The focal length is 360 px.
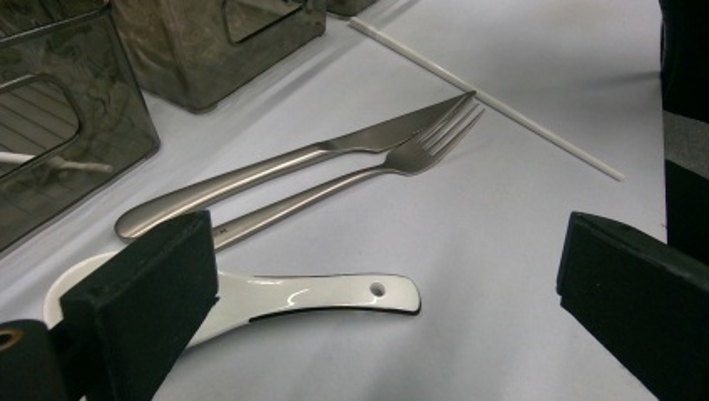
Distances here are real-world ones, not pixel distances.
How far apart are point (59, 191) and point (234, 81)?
0.12 metres

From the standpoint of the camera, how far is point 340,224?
179 mm

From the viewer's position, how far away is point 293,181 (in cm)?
19.6

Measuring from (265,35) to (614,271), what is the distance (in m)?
0.24

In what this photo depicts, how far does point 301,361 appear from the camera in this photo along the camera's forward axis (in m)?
0.14

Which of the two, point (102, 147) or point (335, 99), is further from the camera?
point (335, 99)

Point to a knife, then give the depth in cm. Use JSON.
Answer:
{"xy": [293, 157], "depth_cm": 20.2}

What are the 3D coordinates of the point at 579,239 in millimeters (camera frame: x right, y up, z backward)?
(49, -9, -78)

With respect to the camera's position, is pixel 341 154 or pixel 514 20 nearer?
pixel 341 154

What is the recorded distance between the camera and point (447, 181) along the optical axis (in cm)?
20.4

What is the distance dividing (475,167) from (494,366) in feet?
0.37

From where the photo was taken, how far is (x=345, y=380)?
132 millimetres

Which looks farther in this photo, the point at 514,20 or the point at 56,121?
the point at 514,20

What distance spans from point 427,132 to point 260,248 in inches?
5.00

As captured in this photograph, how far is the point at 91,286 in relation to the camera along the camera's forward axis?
2.31 inches

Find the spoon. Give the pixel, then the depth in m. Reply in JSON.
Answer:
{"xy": [276, 301], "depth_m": 0.149}

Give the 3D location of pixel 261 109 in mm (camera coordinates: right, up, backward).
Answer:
(-60, 59, -237)

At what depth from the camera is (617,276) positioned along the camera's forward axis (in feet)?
0.23

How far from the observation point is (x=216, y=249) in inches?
6.45
